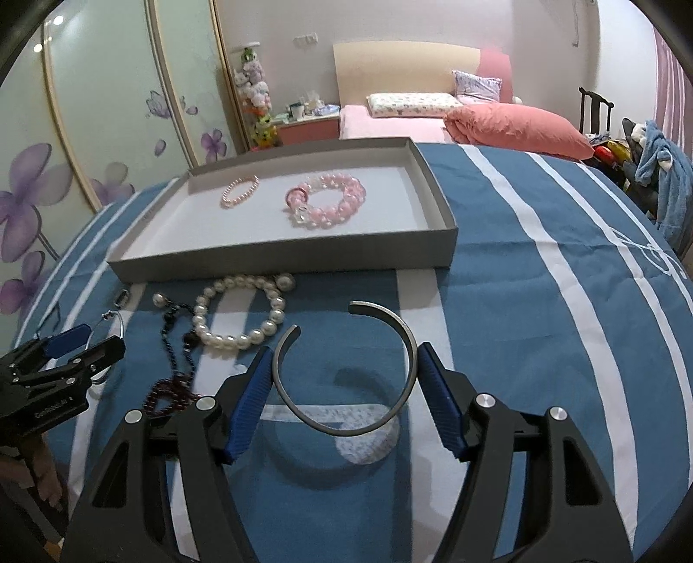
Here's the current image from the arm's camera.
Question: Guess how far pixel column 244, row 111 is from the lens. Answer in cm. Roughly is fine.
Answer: 170

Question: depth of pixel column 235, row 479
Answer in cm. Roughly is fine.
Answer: 10

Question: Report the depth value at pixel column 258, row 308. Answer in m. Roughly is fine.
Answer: 0.18

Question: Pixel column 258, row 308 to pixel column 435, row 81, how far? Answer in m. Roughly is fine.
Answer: 2.23

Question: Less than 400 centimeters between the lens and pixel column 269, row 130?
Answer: Yes

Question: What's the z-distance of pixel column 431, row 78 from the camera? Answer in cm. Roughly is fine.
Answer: 155

